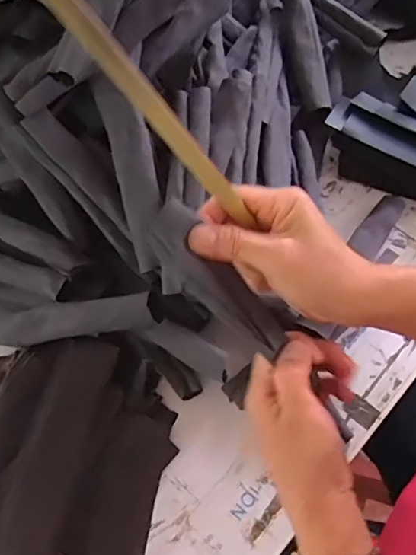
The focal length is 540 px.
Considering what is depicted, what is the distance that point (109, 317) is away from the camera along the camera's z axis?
19.94 inches

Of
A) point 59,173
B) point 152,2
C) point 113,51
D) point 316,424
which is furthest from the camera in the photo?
point 59,173

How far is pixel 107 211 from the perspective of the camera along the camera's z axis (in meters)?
0.507

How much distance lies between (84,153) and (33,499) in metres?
0.307

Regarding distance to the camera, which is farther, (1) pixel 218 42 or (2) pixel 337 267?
(1) pixel 218 42

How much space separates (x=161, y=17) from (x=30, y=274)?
263mm

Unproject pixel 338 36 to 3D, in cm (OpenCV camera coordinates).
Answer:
(15.0, -27.6, 60.8)

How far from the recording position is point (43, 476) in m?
0.471

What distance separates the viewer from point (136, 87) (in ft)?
0.958

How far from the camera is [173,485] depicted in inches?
19.44

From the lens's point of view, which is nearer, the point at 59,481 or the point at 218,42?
the point at 59,481

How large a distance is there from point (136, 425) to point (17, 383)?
11.6cm

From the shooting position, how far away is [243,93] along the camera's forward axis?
1.652 feet

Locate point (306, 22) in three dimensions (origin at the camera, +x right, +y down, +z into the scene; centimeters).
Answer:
(11.2, -28.7, 60.1)

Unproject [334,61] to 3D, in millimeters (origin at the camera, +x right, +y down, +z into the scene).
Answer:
(148, -251, 618)

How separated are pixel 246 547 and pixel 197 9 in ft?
1.615

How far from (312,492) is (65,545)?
9.52 inches

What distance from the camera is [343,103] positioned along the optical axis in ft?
1.932

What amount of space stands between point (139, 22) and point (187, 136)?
0.644 ft

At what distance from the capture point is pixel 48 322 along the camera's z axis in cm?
51.2

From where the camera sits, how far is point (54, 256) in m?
0.525

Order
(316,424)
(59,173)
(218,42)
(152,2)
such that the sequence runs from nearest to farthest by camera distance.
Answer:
(316,424) < (152,2) < (59,173) < (218,42)

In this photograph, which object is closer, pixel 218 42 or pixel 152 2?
pixel 152 2
